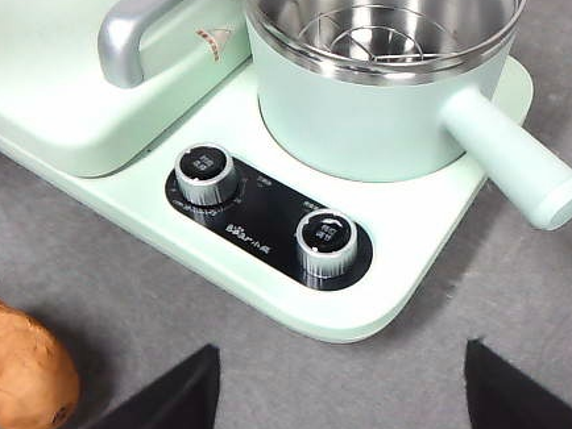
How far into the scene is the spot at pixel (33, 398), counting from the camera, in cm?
approx. 31.1 cm
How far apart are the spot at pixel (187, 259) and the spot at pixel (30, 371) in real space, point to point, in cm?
approx. 9.6 cm
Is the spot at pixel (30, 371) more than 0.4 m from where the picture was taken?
no
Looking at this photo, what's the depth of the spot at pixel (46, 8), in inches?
approx. 16.3 in
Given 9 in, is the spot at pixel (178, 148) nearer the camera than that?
no
